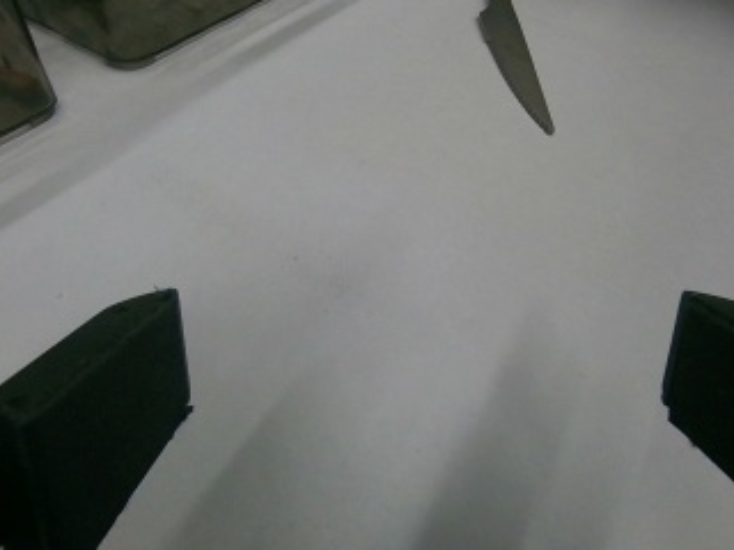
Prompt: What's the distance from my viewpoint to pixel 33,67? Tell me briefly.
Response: 161 mm.

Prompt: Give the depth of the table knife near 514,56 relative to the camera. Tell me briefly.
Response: The camera is 238 mm from the table knife near 514,56.

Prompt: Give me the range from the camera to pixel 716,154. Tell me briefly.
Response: Depth: 213 mm.

